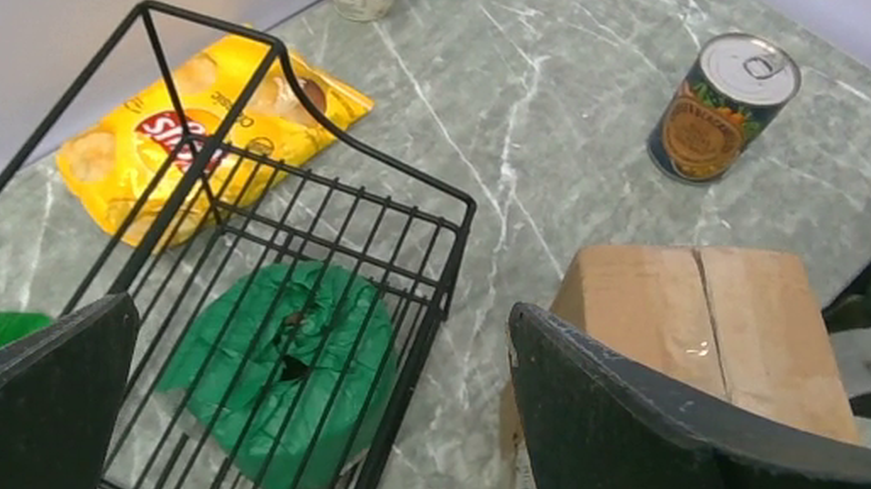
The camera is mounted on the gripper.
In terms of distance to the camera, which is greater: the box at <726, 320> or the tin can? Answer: The tin can.
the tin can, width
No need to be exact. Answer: Roughly 70 mm.
